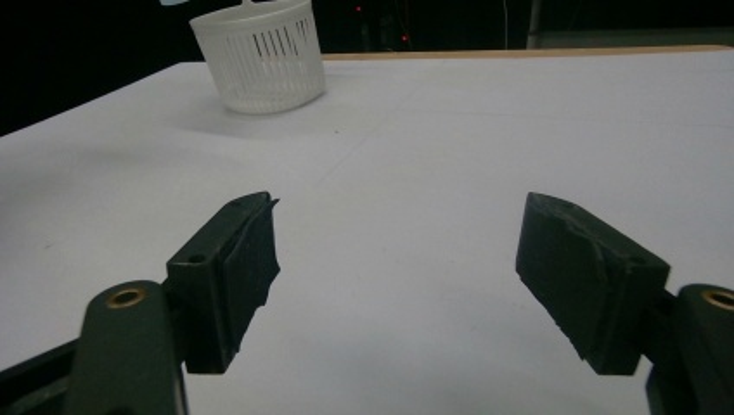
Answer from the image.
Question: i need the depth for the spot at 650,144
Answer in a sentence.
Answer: The range from the camera to the spot at 650,144 is 0.248 m.

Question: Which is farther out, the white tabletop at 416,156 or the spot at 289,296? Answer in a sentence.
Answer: For the white tabletop at 416,156 versus the spot at 289,296, the deeper object is the white tabletop at 416,156.

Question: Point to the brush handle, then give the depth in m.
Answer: No brush handle in view, so I can't say.

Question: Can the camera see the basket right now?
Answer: Yes.

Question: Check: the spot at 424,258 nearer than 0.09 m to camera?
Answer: No.

